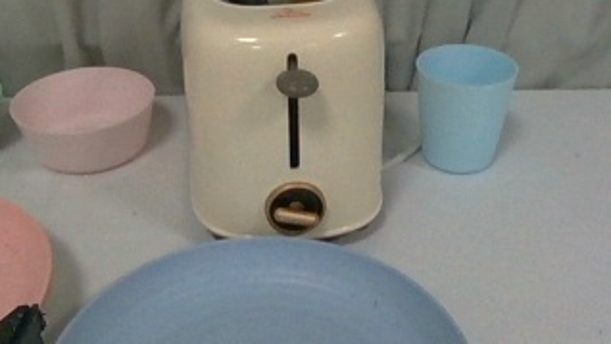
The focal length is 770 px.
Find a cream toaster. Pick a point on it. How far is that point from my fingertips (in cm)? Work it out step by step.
Where the fingertips would meet: pixel (322, 310), depth ≈ 10.0 cm
Cream toaster: pixel (285, 75), depth ≈ 44.5 cm
Forward = object depth - fingertip depth = 44.5 - 10.0 = 34.5 cm
Right of the fingertips ≈ 0.5 cm
Down from the fingertips ≈ -5.9 cm
Distance = √(forward² + right² + down²) = √(34.5² + 0.5² + (-5.9)²) = 35.0 cm
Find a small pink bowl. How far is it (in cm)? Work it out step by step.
Position in the image: (93, 108)
Opposite edges: (14, 120), (150, 120)
Size in the image = 150 - 14 = 136 px
True size ≈ 11.3 cm
Depth = focal length · true size / size in the image = 770 · 11.3 / 136 = 64.0 cm
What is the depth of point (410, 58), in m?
0.69
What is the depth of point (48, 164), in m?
0.61
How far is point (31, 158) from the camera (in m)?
0.64
